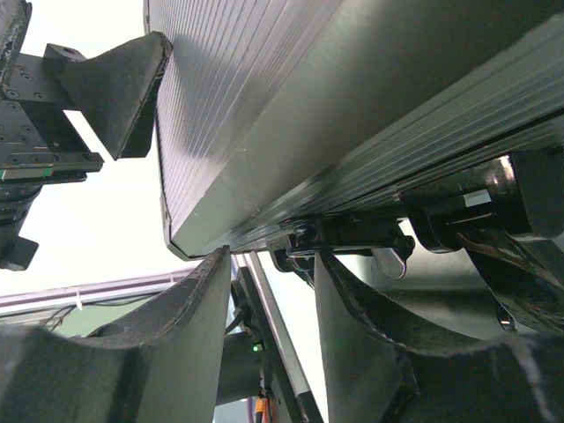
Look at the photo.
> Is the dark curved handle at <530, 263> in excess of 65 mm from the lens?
yes
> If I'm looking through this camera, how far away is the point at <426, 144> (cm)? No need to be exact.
7 cm
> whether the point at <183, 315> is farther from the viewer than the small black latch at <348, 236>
no
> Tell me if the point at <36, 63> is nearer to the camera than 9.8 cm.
no
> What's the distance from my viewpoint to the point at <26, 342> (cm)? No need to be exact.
3 cm
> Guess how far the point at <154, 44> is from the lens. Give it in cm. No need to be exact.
19 cm
